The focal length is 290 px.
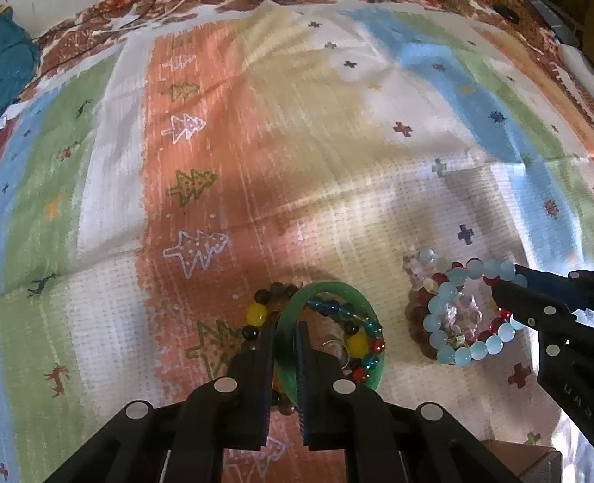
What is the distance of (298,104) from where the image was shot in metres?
0.246

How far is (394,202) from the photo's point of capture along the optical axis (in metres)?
0.199

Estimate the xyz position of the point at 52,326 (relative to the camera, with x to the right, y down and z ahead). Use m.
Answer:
(-0.182, 0.059, 0.147)

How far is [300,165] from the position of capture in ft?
0.690

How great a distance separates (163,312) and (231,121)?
0.174 metres

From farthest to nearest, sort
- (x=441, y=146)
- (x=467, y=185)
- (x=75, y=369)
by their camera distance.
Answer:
(x=441, y=146) > (x=467, y=185) > (x=75, y=369)

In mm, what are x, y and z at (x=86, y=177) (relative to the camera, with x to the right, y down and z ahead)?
(-199, -65, 212)

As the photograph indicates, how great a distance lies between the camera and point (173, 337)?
0.514 feet

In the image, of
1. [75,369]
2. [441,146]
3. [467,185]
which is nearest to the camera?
[75,369]

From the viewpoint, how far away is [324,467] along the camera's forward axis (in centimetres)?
12.9

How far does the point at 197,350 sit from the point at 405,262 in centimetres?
14.7

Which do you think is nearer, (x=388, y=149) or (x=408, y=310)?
(x=408, y=310)

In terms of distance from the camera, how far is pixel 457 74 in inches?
11.66

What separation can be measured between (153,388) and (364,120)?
266 mm

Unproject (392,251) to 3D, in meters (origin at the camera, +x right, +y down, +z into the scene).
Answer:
(0.065, 0.006, 0.187)

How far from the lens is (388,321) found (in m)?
0.169

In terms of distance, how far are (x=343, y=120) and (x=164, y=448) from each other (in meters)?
0.255

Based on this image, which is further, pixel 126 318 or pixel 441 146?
pixel 441 146

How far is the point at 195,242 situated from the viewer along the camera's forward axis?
0.175 metres

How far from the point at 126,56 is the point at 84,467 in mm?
487

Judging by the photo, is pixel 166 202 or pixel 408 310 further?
pixel 166 202

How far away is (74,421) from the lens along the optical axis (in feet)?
0.404

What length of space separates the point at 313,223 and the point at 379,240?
4.7cm
